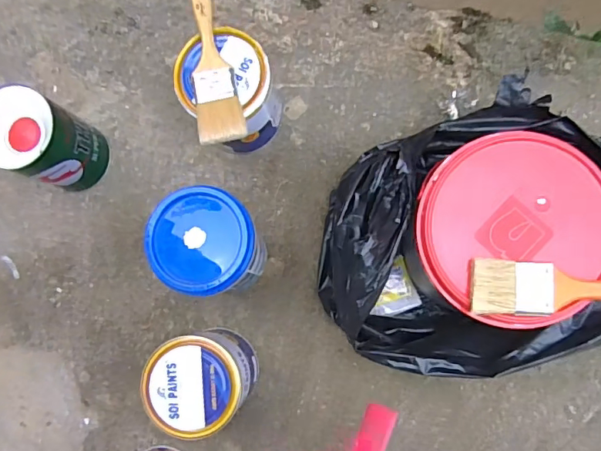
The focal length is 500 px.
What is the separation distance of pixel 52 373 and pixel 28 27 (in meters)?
0.50

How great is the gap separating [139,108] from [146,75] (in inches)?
1.87

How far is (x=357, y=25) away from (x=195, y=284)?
448mm

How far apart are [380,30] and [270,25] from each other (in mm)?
156

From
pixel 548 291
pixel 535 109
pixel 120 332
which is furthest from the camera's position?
pixel 120 332

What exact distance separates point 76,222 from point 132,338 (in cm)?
18.2

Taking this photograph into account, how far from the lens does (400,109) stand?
27.19 inches

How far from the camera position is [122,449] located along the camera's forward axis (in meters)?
0.67

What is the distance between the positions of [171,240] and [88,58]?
0.36 metres

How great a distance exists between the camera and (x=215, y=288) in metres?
0.53

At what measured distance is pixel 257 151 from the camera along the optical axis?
69.8 cm

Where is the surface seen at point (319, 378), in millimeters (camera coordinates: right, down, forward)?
(25, 203, 651)

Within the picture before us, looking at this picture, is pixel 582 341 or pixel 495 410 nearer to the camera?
pixel 582 341

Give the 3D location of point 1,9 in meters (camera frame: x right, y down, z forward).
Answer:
(-0.439, -0.315, 0.757)

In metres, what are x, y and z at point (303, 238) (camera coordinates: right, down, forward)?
(0.005, 0.019, 0.676)

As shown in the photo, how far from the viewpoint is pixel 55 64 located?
742mm

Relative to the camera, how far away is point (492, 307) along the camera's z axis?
45.0 centimetres

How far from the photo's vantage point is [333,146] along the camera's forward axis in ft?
2.27

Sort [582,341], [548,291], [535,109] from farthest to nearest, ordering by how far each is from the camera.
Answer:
[535,109] > [582,341] > [548,291]

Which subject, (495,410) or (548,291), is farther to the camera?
(495,410)

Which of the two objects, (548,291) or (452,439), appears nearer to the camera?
(548,291)

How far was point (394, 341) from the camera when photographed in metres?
0.57

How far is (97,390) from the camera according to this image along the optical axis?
676 mm
